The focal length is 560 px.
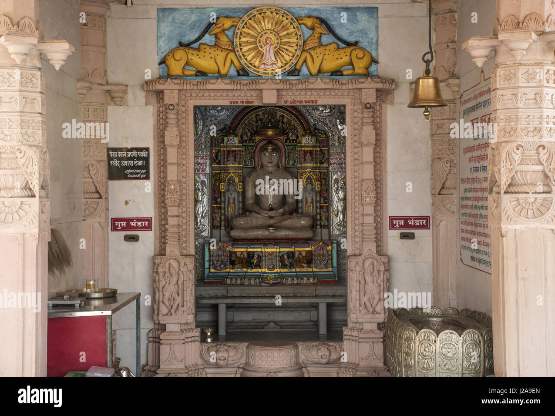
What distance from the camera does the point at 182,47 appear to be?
6401mm

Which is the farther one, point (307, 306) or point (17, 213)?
point (307, 306)

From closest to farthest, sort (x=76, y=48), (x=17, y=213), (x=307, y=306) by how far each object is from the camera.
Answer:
(x=17, y=213), (x=76, y=48), (x=307, y=306)

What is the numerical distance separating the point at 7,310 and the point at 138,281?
2777 mm

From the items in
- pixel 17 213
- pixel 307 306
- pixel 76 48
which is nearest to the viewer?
pixel 17 213

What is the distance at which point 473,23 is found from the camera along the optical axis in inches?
226

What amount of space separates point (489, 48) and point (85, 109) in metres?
4.37

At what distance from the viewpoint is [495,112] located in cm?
389

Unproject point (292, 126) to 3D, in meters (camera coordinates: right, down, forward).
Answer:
(0.22, -1.21, 8.32)

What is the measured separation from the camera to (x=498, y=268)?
12.8 ft

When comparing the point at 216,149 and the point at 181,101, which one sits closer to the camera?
the point at 181,101

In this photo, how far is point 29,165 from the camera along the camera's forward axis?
12.4 ft

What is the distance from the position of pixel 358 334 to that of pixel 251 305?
1.77 metres

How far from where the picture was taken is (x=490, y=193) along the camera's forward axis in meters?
3.97

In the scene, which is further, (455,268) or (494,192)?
(455,268)

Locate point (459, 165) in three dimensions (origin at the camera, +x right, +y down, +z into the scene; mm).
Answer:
(2023, -473, 6209)

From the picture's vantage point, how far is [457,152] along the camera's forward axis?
628 cm

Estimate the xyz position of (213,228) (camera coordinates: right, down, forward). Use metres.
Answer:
(-0.94, 0.30, 8.17)

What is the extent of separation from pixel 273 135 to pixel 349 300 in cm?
293

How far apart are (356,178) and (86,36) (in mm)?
3459

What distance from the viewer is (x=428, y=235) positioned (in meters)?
6.51

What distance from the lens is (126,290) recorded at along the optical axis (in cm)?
649

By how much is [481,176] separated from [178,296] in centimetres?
349
